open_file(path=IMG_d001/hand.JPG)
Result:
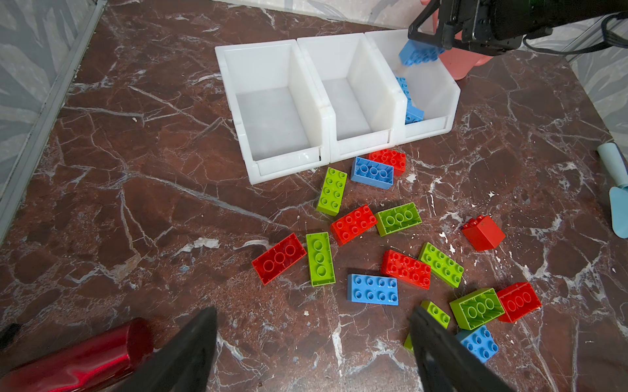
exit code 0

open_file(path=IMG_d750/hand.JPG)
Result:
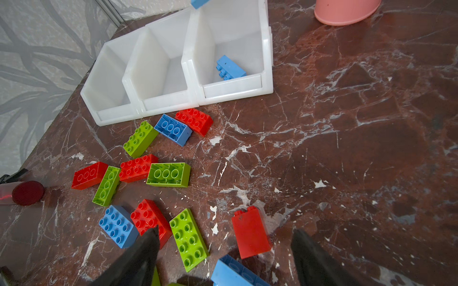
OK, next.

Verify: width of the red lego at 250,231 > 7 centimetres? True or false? false
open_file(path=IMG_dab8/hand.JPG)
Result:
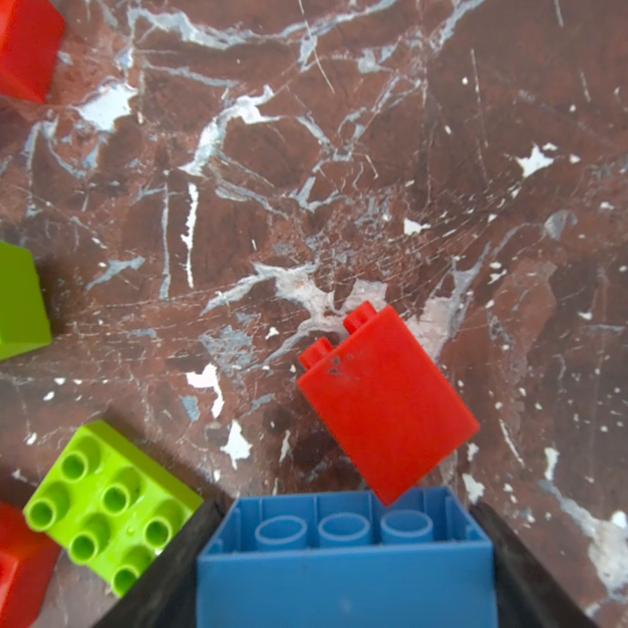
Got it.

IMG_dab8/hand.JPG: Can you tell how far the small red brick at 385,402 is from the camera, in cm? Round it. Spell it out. nine centimetres
